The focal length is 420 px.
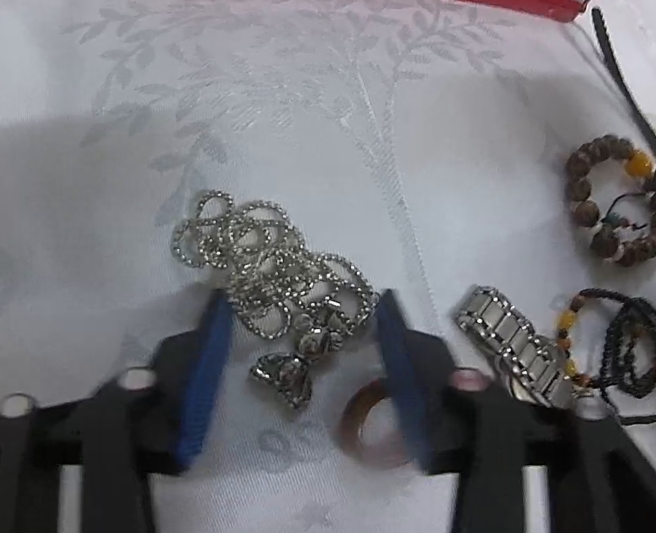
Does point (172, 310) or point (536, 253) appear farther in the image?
point (536, 253)

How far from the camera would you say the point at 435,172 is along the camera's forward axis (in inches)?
5.86

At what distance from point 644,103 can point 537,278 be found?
167mm

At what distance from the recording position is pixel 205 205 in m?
0.128

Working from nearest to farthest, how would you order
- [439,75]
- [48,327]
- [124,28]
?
[48,327], [124,28], [439,75]

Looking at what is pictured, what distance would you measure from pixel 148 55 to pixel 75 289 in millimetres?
90

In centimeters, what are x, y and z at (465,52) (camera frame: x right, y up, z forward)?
(6.5, 9.5, 16.7)

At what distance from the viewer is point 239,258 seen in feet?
0.419

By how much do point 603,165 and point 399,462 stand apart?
16.5cm

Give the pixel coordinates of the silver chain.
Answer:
(263, 265)

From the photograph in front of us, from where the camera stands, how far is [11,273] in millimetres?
110

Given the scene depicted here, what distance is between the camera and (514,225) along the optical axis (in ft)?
0.500

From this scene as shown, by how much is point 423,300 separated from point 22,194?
0.142m

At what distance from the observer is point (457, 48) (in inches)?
6.54

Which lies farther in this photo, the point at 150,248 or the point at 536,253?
the point at 536,253

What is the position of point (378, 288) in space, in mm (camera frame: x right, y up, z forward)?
(16, -7, 136)

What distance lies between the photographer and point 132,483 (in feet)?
0.183

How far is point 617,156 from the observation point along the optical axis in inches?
6.82
